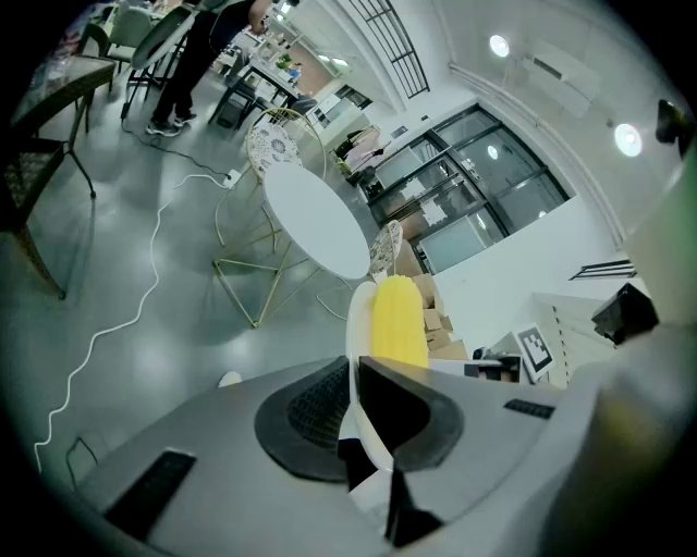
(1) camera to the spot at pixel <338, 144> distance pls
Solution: Looks like 3987 millimeters.
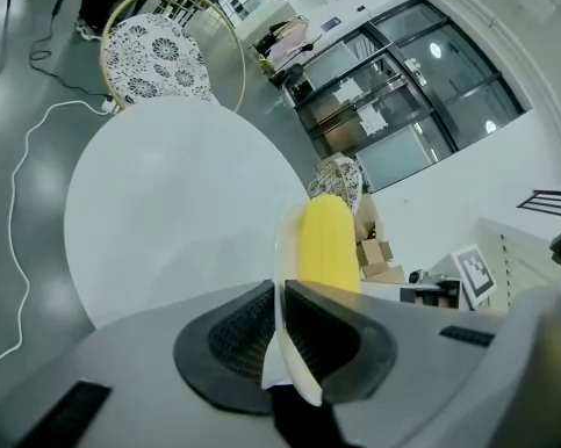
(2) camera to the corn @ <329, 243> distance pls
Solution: Looks like 142 millimeters.
